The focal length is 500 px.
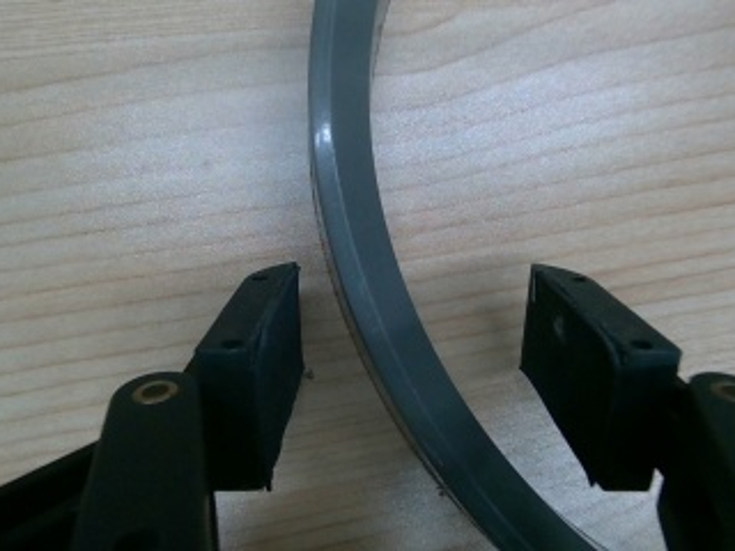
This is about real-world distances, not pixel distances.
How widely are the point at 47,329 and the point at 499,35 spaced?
0.407ft

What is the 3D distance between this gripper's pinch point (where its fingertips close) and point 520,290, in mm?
26

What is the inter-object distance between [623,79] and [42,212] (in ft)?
0.457

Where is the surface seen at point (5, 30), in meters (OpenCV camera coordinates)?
(-0.084, -0.057, 0.114)

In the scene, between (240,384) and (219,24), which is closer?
(240,384)

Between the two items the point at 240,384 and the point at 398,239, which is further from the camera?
the point at 398,239

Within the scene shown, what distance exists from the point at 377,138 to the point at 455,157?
0.061 ft

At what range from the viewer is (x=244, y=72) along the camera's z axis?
4.58 inches

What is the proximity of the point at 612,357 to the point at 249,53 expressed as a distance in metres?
0.101

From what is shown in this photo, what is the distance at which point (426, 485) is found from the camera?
0.108 metres

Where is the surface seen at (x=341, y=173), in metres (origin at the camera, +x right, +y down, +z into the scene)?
(-0.004, -0.017, 0.082)

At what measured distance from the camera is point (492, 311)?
0.371ft

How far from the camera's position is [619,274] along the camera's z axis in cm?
11.6

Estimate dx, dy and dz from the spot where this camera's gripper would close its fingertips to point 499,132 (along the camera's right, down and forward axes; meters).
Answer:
(0.022, -0.042, 0.004)

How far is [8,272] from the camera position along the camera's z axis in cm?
10.8

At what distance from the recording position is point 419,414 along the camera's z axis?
7.5 cm

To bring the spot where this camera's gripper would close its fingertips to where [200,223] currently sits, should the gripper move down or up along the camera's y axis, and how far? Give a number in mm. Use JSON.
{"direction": "up", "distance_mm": 19}

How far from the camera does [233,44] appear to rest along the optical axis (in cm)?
11.7

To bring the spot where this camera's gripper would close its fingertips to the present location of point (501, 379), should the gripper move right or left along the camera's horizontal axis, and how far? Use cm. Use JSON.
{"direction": "right", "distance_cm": 2.1}

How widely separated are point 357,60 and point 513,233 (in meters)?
0.055

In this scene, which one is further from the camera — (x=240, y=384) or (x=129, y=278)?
(x=129, y=278)

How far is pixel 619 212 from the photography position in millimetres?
117

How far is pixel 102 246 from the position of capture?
0.110 metres

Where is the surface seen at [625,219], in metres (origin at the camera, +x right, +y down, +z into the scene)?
(0.061, -0.013, 0.117)
